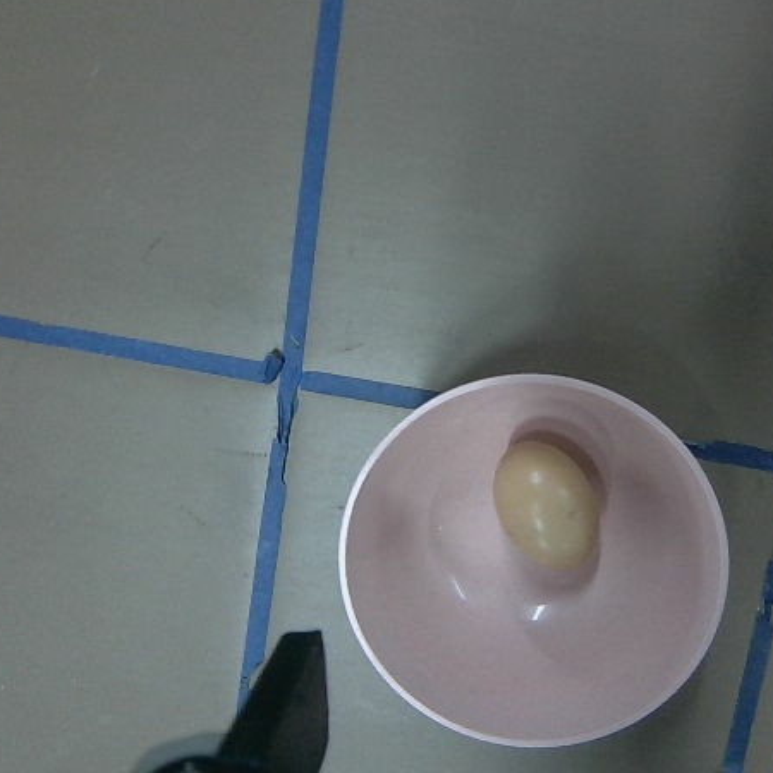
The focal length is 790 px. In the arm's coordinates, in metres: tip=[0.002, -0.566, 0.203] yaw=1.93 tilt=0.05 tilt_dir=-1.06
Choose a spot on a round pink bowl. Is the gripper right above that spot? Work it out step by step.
Round pink bowl: at (521, 653)
Where the gripper would land: (548, 444)
Gap right in the image ≈ -0.012 m
Gap up in the image ≈ -0.096 m
Image right, in the arm's axes = (cos(yaw), sin(yaw)) = (cos(1.93), sin(1.93)) = (-0.352, 0.936)
Image up, in the arm's axes = (-sin(yaw), cos(yaw)) = (-0.936, -0.352)
Move = gap right × image right + gap up × image up = -0.012 × (-0.352, 0.936) + (-0.096) × (-0.936, -0.352) = (0.094, 0.023) m
Goal = tip + move = (0.002, -0.566) + (0.094, 0.023) = (0.096, -0.543) m
Distance to move = √(0.094² + 0.023²) = 0.097 m
Lined up (within 0.02 m)? 0.097 ≥ 0.02, so no
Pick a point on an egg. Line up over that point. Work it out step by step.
Egg: at (548, 499)
Where the gripper would land: (548, 444)
Gap right in the image ≈ 0.000 m
Gap up in the image ≈ -0.022 m
Image right, in the arm's axes = (cos(yaw), sin(yaw)) = (cos(1.93), sin(1.93)) = (-0.352, 0.936)
Image up, in the arm's axes = (-sin(yaw), cos(yaw)) = (-0.936, -0.352)
Move = gap right × image right + gap up × image up = 0.000 × (-0.352, 0.936) + (-0.022) × (-0.936, -0.352) = (0.021, 0.008) m
Goal = tip + move = (0.002, -0.566) + (0.021, 0.008) = (0.023, -0.558) m
Distance to move = √(0.021² + 0.008²) = 0.022 m
Lined up before moving (within 0.02 m)? 0.022 ≥ 0.02, so no
